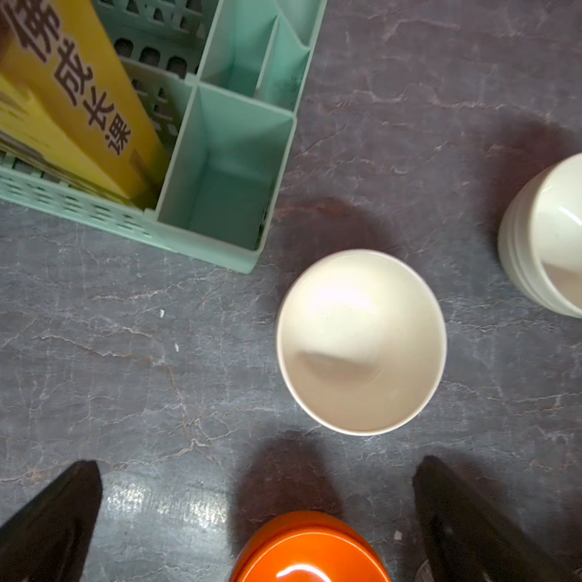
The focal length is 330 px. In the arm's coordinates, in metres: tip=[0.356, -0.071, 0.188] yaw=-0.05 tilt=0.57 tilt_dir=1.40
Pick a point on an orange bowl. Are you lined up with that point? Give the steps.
Orange bowl: pixel (305, 546)
Going straight down, the gripper lands at: (240, 376)
Offset right in the picture ≈ 0.043 m
Offset up in the picture ≈ -0.102 m
Picture right, in the arm's axes = (cos(yaw), sin(yaw)) = (cos(-0.05), sin(-0.05)) = (0.999, -0.050)
Picture up, in the arm's axes = (-sin(yaw), cos(yaw)) = (0.050, 0.999)
Move = offset right × picture right + offset up × picture up = 0.043 × (0.999, -0.050) + (-0.102) × (0.050, 0.999) = (0.038, -0.104) m
Goal = tip + move = (0.356, -0.071) + (0.038, -0.104) = (0.394, -0.175) m
Length of the move = √(0.038² + (-0.104)²) = 0.111 m
Lined up (within 0.02 m)? 0.111 ≥ 0.02, so no
